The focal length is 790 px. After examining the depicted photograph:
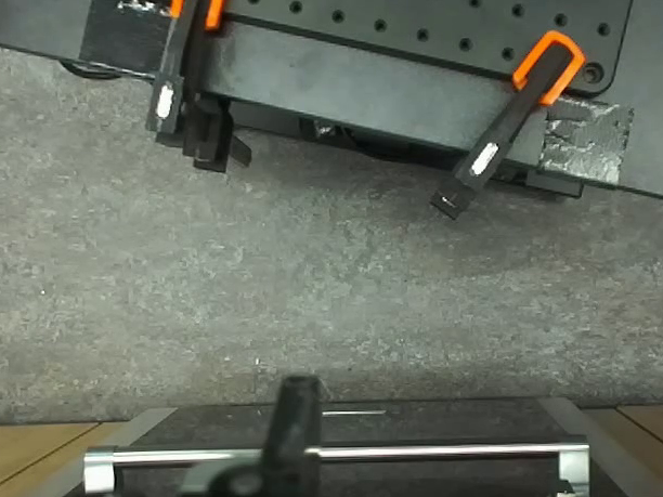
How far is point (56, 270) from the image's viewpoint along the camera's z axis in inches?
53.47

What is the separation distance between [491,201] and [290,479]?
3.898 feet

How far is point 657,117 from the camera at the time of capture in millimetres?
481

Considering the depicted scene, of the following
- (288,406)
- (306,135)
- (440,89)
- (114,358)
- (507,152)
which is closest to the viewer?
(288,406)

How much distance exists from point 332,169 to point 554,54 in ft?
2.797

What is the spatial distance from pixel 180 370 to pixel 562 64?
99.2 centimetres

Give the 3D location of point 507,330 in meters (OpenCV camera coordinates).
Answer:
(0.284, 0.133, 1.259)

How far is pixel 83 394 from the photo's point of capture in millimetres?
1342

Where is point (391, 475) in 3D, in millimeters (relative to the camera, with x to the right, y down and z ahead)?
(54, 204, 698)

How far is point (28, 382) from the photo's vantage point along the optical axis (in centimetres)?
135.7

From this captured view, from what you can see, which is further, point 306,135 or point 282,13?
point 306,135

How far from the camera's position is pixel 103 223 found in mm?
1351

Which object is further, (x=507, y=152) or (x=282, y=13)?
(x=282, y=13)

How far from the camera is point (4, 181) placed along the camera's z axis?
1375mm

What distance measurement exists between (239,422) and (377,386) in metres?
0.422

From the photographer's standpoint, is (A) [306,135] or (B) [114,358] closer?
(A) [306,135]

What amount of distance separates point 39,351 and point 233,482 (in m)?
1.337

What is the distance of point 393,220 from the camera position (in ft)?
4.229

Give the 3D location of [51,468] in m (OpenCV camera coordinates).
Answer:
(-0.337, 0.267, 0.966)

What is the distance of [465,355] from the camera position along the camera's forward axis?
126.4cm

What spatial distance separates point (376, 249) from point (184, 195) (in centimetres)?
32.9

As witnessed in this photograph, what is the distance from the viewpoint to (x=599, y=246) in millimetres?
1251

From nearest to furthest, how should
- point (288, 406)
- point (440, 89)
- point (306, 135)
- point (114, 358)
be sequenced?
point (288, 406), point (440, 89), point (306, 135), point (114, 358)
